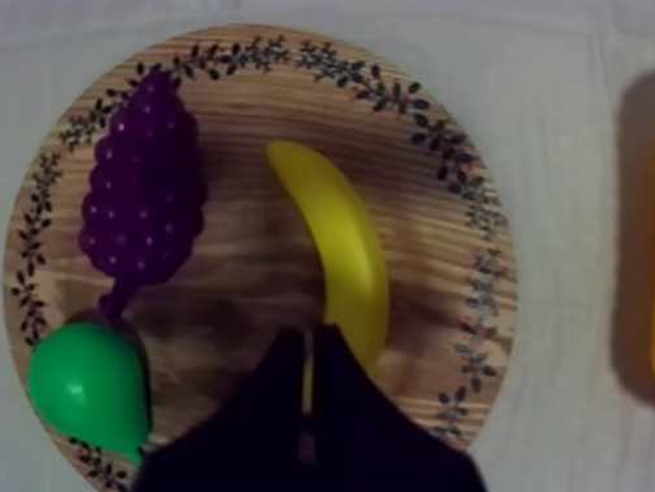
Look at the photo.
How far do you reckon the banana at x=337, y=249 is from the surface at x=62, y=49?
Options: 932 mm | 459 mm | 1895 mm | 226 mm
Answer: 226 mm
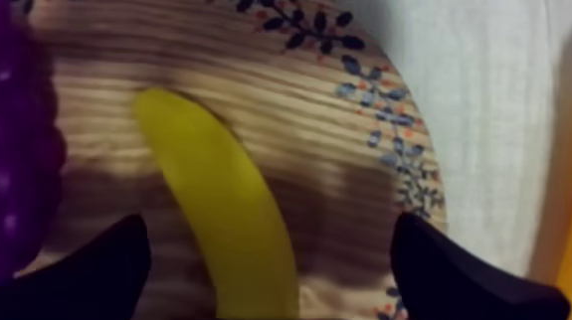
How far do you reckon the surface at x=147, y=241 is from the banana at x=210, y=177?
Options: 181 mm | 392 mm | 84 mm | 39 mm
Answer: 39 mm
